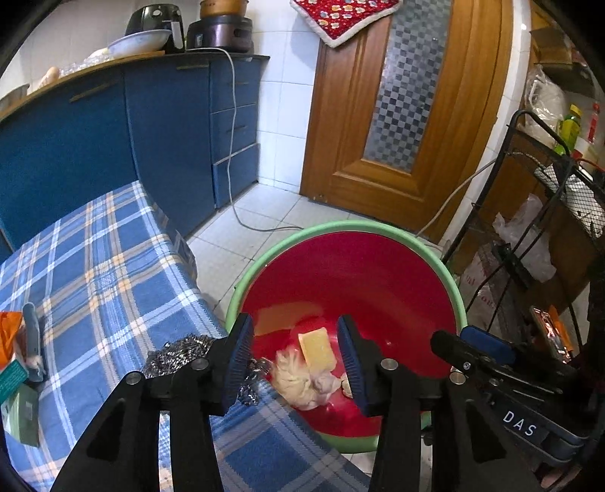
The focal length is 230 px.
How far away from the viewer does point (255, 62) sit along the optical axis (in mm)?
819

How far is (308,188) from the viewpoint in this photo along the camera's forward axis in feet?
4.090

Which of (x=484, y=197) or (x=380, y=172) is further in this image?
(x=380, y=172)

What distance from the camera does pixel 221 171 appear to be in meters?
1.009

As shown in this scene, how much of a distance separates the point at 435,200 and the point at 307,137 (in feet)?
2.365

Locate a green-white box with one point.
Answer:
[13, 375]

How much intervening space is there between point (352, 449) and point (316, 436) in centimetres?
4.4

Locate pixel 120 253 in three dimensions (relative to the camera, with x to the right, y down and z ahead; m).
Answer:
(-0.183, -0.006, 0.191)

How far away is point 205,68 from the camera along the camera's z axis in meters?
0.601

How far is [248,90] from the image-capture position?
901 millimetres

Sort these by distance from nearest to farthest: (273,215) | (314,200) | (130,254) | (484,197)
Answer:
(130,254) → (484,197) → (273,215) → (314,200)

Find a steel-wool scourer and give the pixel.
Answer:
[178, 354]

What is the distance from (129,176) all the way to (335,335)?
0.729 metres

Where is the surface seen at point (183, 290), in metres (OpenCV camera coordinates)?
(-0.092, 0.025, 0.172)

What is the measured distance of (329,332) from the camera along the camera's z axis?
1.409ft

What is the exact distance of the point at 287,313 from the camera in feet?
1.190

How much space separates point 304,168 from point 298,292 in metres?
0.988

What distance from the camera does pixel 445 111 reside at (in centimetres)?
72.7

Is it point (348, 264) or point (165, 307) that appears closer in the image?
point (165, 307)
